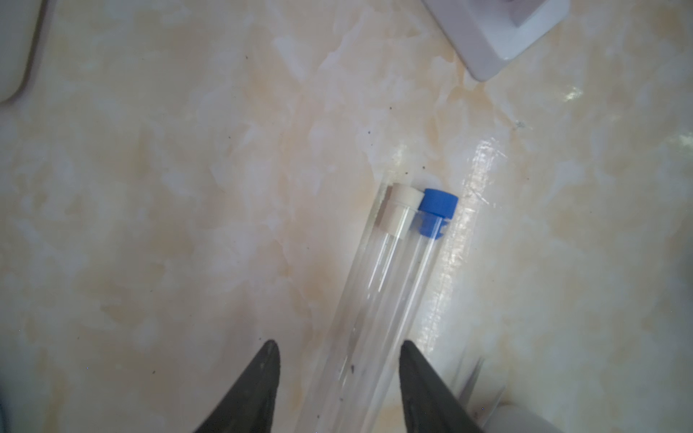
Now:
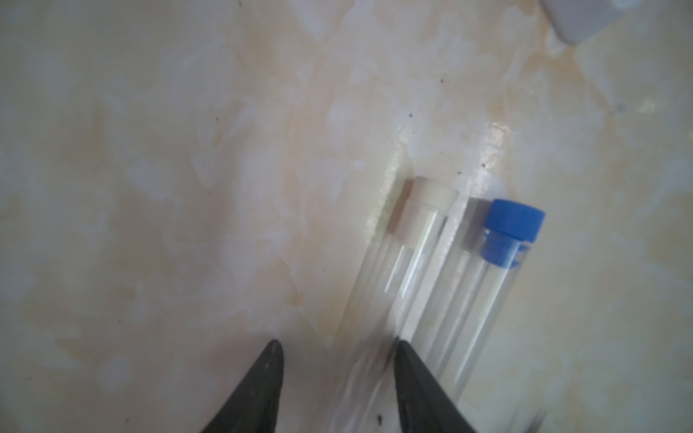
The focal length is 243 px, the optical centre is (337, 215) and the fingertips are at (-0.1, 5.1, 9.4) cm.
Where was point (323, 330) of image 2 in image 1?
[308, 295]
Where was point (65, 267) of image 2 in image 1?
[111, 249]
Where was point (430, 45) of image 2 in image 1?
[381, 83]
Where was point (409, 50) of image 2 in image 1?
[366, 87]
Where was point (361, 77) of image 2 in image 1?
[333, 106]
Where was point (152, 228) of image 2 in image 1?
[178, 218]
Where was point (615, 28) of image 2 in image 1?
[512, 70]
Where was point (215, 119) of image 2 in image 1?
[227, 137]
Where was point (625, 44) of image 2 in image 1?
[519, 81]
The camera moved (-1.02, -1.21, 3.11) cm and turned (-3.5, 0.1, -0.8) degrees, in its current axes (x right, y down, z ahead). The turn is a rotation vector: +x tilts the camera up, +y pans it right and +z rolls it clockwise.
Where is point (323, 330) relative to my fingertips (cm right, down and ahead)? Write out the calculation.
Same point in image 1: (308, 295)
Lens distortion: small
Corrected for the turn = (308, 295) rotated by (3.5, -0.1, 0.8) degrees = (307, 278)
Shift in y = 278 - 330 = -52 px
Pixels from centre = 278 - 215 = 63 px
Depth = (focal length * move down - pixels from centre * move ahead) / shift = (243 * (-1.21) - 63 * 3.11) / (-52) = (-294.03 - 195.93) / (-52) = -489.96 / (-52) = 9.4 cm
Right of the camera: about -0.5 cm
Down from the camera: about 4.2 cm
Offset = (right, down, depth) - fingertips = (-0.5, 4.2, 9.4) - (-0.1, 5.1, 9.4) = (-0.4, -0.9, 0.0) cm
Would the fingertips close on that exact spot? yes
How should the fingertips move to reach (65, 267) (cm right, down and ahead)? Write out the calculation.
Same point in image 1: (111, 249)
Lens distortion: small
Corrected for the turn = (111, 249) rotated by (3.5, -0.1, 0.8) degrees = (111, 231)
Shift in x = 111 - 65 = 46 px
Pixels from centre = 111 - 337 = -226 px
Depth = (focal length * move right - pixels from centre * move ahead) / shift = (243 * (-1.02) - (-226) * 3.11) / 46 = (-247.86 - (-702.86)) / 46 = 455 / 46 = 9.9 cm
Right of the camera = (x - centre x) * depth / focal length = (65 - 337) * 9.9 / 243 = -11.1 cm
Down from the camera = (y - centre y) * depth / focal length = (267 - 215) * 9.9 / 243 = 2.1 cm
Offset = (right, down, depth) - fingertips = (-11.1, 2.1, 9.9) - (-0.1, 5.1, 9.4) = (-11.0, -3.0, 0.5) cm
Would the fingertips close on that exact spot? no
